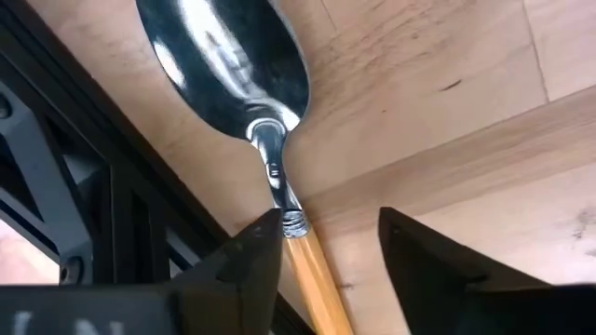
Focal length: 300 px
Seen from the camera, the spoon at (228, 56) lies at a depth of 8.6 centimeters.
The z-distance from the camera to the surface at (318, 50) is 8.7 centimeters.
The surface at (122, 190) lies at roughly 10.1 centimeters from the camera.
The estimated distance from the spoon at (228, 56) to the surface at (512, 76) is 7.9 centimeters.
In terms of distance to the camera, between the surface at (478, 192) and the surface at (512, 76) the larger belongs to the surface at (478, 192).
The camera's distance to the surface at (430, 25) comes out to 7.9 centimeters.
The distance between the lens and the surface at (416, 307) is 7.6 centimeters.
